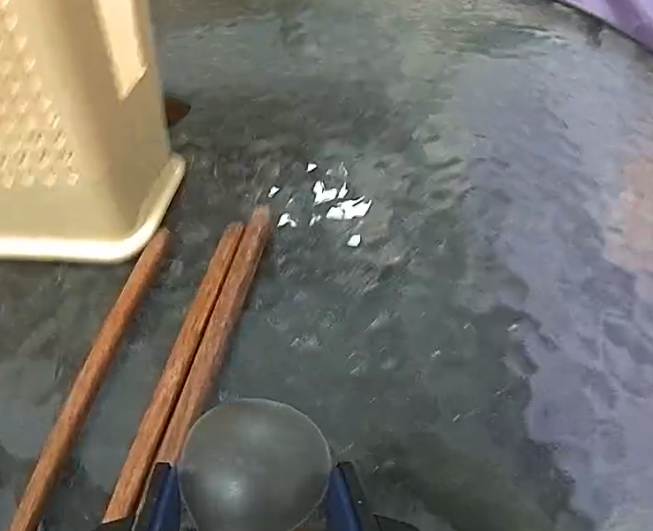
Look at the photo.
Which of these two is further from the camera: the spot at pixel [625, 304], the spot at pixel [8, 492]?
the spot at pixel [625, 304]
Camera-to-spot at pixel [152, 239] range? Report lengths in m.
0.191 meters
Tell me how far into the scene the spot at pixel [518, 464] sits, measured from the camera. Report lengths in m.
0.140 meters
